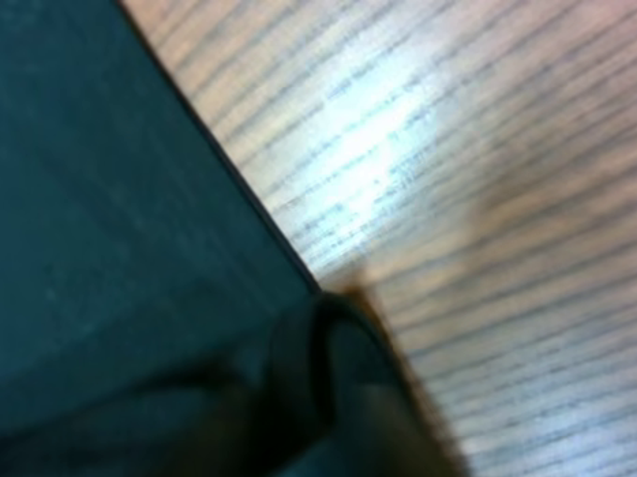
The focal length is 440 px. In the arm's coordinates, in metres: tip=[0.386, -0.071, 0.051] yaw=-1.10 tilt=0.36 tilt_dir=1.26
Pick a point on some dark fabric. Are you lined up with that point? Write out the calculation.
Dark fabric: pixel (82, 260)
Going straight down, the gripper lands at: (343, 324)
Gap right in the image ≈ -0.108 m
Gap up in the image ≈ 0.012 m
Image right, in the arm's axes = (cos(yaw), sin(yaw)) = (cos(-1.10), sin(-1.10)) = (0.454, -0.891)
Image up, in the arm's axes = (-sin(yaw), cos(yaw)) = (0.891, 0.454)
Move = gap right × image right + gap up × image up = -0.108 × (0.454, -0.891) + 0.012 × (0.891, 0.454) = (-0.038, 0.102) m
New position = tip + move = (0.386, -0.071) + (-0.038, 0.102) = (0.348, 0.031) m
Distance to move = √((-0.038)² + 0.102²) = 0.109 m
Lined up (within 0.02 m)? 0.109 ≥ 0.02, so no
